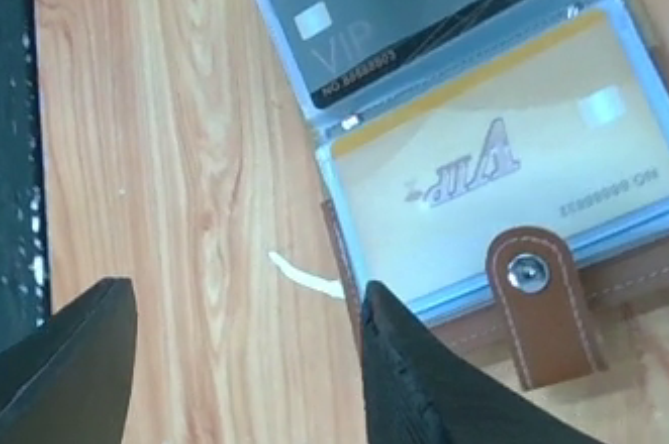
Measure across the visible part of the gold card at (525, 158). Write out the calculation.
Real span ≈ 8.7 cm
Edges: (354, 244), (647, 98)
Apparent span = √((647 - 354)² + (244 - 98)²) = 327 px
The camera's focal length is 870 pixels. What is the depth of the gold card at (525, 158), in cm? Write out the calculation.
Depth = focal length × real span / apparent span = 870 × 8.7 / 327 = 23.1 cm
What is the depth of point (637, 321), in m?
0.22
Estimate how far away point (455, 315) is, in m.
0.23
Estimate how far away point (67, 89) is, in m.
0.34
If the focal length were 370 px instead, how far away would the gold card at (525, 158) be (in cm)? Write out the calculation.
Depth = focal length × real span / apparent span = 370 × 8.7 / 327 = 9.8 cm
